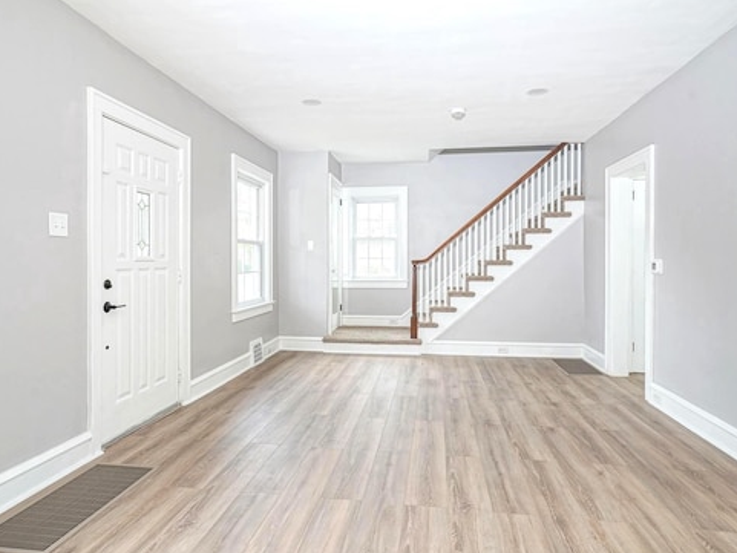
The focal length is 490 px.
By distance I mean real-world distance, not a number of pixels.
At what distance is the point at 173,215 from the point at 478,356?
4126 millimetres

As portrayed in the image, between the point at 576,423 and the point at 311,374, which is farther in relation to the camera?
the point at 311,374

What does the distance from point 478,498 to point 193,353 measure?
2.77 m

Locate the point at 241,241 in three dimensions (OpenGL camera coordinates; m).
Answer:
(-1.46, 0.41, -5.58)

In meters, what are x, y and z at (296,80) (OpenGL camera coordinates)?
(-0.58, 1.57, -3.87)

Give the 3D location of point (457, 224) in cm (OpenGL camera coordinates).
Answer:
(135, 80, -747)

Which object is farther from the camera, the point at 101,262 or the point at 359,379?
the point at 359,379

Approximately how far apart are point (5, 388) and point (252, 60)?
8.33ft

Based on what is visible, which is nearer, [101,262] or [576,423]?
[101,262]

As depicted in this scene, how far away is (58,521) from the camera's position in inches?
90.6

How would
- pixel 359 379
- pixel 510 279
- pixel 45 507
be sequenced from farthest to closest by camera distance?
pixel 510 279
pixel 359 379
pixel 45 507

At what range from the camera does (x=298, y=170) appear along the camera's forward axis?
6551 millimetres

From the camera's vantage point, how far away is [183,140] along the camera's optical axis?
4009 mm

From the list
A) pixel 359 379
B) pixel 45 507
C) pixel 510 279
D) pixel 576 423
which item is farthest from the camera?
pixel 510 279

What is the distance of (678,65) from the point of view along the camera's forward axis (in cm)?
358

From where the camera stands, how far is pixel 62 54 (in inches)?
106

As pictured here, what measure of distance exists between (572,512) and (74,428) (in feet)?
9.08

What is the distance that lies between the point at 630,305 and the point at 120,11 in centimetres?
521

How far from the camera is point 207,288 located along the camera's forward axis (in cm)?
455

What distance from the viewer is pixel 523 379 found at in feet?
17.0

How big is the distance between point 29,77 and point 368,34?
1918 millimetres

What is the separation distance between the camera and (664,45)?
3.25 m

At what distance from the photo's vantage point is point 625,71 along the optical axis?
3708mm
